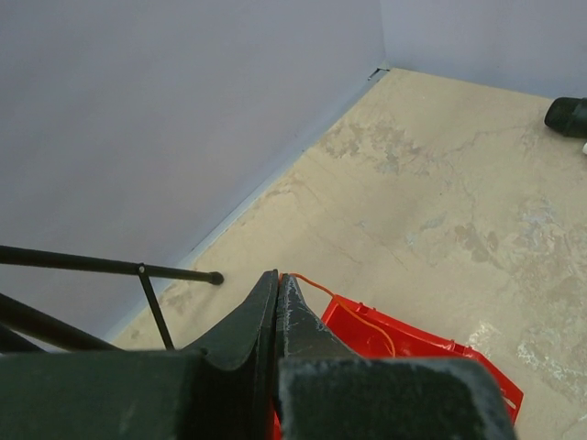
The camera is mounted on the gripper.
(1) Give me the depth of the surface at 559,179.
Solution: 45.0 cm
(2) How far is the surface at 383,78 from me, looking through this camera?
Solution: 68.9 cm
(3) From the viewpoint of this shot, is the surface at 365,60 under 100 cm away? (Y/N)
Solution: Y
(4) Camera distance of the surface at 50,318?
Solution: 28.2 cm
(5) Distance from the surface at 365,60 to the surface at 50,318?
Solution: 65.6 cm
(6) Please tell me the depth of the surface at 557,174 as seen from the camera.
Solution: 45.6 cm
